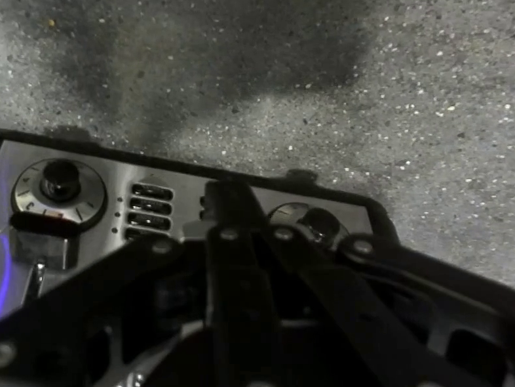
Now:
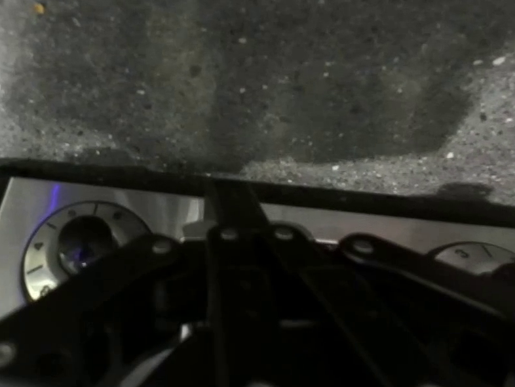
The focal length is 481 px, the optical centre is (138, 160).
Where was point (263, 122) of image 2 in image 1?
[180, 115]
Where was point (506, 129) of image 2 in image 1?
[318, 131]
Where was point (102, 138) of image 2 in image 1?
[73, 117]
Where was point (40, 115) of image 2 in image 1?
[34, 96]
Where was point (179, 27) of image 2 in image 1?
[134, 45]
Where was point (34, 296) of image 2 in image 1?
[23, 208]
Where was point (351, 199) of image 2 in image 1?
[234, 178]
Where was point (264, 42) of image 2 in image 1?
[182, 60]
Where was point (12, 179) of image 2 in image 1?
[5, 141]
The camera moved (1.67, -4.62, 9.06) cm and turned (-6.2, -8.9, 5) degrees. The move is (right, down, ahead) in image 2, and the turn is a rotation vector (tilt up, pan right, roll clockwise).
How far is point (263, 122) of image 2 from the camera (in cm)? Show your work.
Match in image 1: (180, 115)
Lens distortion: small
With the camera's turn undone = (180, 115) rotated by (6.2, 8.9, -5) degrees = (252, 53)
Disparity in y = 53 - 122 = -69 px
Pixels from centre = 53 - 160 = -107 px
Depth = (focal length * move down - pixels from centre * move ahead) / disparity = (481 * (-4.62) - (-107) * 9.06) / (-69) = (-2222.22 - (-969.42)) / (-69) = -1252.8 / (-69) = 18.2 cm
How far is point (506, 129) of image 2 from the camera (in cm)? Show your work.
Match in image 1: (318, 131)
Lens distortion: small
With the camera's turn undone = (318, 131) rotated by (6.2, 8.9, -5) degrees = (407, 53)
Disparity in x = 407 - 506 = -99 px
Pixels from centre = 407 - 138 = 269 px
Depth = (focal length * move right - pixels from centre * move ahead) / disparity = (481 * 1.67 - 269 * 9.06) / (-99) = (803.27 - 2437.14) / (-99) = -1633.87 / (-99) = 16.5 cm
